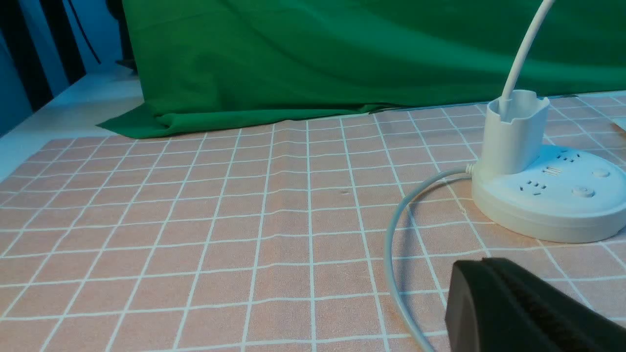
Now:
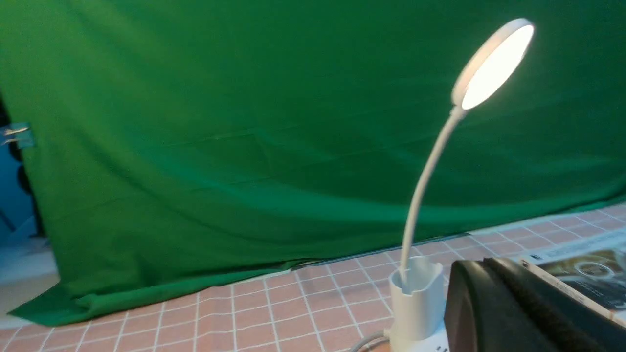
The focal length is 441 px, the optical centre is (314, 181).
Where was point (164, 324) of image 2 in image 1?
[240, 145]
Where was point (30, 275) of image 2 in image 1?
[117, 98]
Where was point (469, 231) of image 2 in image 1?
[578, 94]
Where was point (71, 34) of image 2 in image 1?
out of view
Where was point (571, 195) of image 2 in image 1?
out of view
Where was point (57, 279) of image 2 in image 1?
[142, 101]
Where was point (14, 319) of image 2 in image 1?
[102, 130]
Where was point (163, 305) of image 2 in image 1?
[240, 131]
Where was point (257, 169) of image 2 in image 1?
out of view
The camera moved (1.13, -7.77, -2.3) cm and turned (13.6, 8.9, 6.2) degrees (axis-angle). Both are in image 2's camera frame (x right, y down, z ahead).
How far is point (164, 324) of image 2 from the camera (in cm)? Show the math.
Match in image 1: (240, 145)
Lens distortion: small
With the camera's turn undone = (240, 145) rotated by (-13.6, -8.9, -6.2) degrees = (168, 264)
Parallax in y = 264 - 324 = -60 px
Pixels from centre = 264 - 181 = 83 px
Depth = (focal length * move down - pixels from centre * move ahead) / parallax = (441 * (-7.77) - 83 * (-2.3)) / (-60) = (-3426.57 - (-190.9)) / (-60) = -3235.67 / (-60) = 53.9 cm
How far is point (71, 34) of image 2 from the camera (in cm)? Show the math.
Match in image 1: out of view, so can't triangulate
Depth by eye ≈ 53.7 cm
